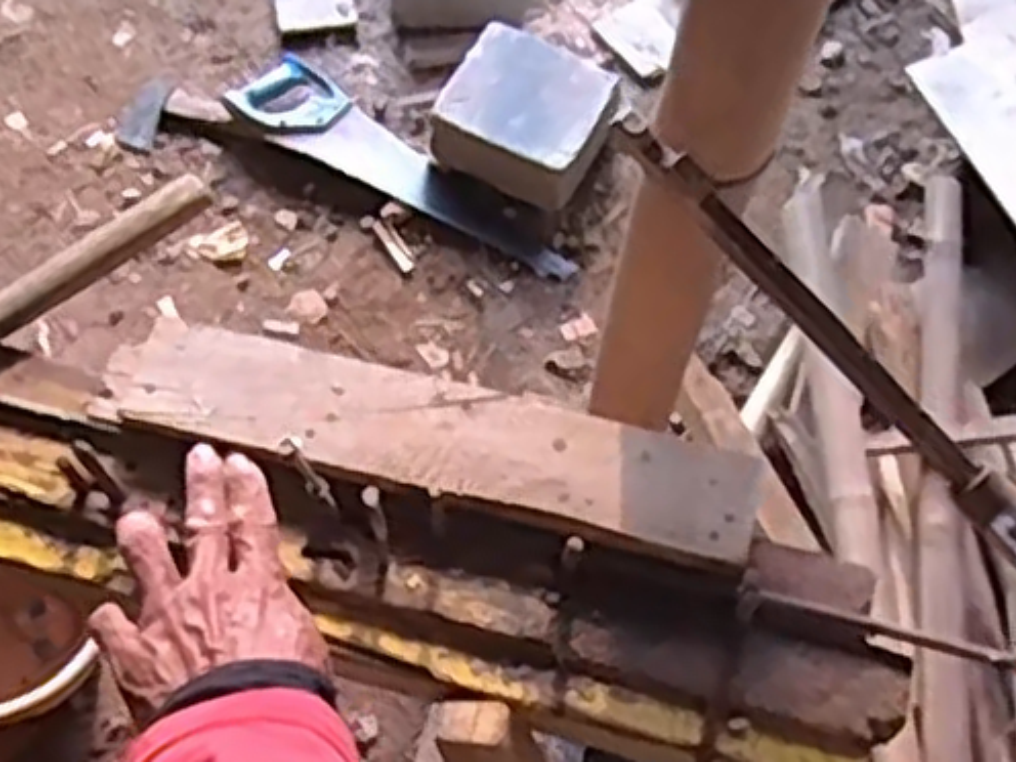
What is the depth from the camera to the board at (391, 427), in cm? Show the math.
Edge pixels: (114, 351), (756, 519)
True size parallel to the image plane ≈ 32.9 cm
Apparent size = √((756 − 114)² + (519 − 351)²) = 664 px
Focal length ≈ 1260 px
Depth = focal length × true size / apparent size = 1260 × 32.9 / 664 = 62.4 cm
